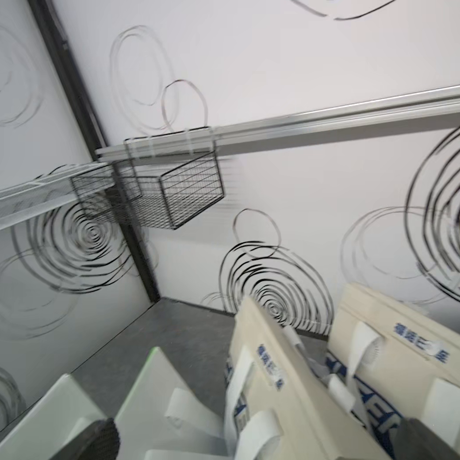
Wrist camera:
From the camera, how far is the cream flap strip @ column 262, row 430?
Answer: 24.1 cm from the camera.
